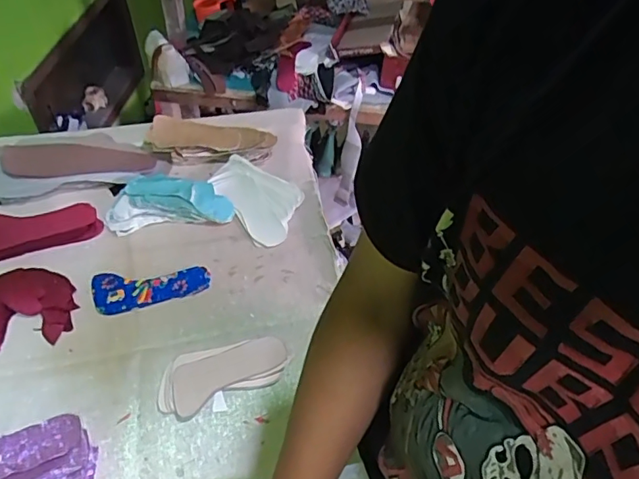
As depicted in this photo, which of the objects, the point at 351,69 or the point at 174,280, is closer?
the point at 174,280

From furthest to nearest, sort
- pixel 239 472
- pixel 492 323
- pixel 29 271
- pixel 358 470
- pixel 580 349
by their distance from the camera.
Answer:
1. pixel 29 271
2. pixel 239 472
3. pixel 358 470
4. pixel 492 323
5. pixel 580 349

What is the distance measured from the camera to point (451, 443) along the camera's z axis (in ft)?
1.114

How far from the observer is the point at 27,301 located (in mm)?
785

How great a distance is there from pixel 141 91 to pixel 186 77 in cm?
66.5

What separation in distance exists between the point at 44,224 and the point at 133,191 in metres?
0.150

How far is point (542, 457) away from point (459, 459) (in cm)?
6.8

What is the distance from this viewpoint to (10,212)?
2.978 ft

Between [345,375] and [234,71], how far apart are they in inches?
41.27

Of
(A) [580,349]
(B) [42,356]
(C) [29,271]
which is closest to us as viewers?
(A) [580,349]

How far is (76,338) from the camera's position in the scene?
0.765 m

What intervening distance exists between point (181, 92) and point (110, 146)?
0.407 metres

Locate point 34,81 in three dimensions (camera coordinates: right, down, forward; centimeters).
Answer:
(-75.4, -41.9, 139.3)

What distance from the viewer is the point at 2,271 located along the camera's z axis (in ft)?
2.703

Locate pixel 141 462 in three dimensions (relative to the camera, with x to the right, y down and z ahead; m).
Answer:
(-0.225, 0.282, 0.666)

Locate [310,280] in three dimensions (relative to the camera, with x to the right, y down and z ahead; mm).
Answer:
(-14, 66, 846)

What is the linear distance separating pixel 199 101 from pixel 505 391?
3.941 ft

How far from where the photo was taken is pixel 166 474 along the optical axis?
0.657 m

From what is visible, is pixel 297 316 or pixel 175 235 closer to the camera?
pixel 297 316

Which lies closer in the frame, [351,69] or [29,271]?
[29,271]

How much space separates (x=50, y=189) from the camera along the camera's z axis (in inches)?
36.06

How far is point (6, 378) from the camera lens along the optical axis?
0.725m

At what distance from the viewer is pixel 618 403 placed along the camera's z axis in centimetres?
23.2
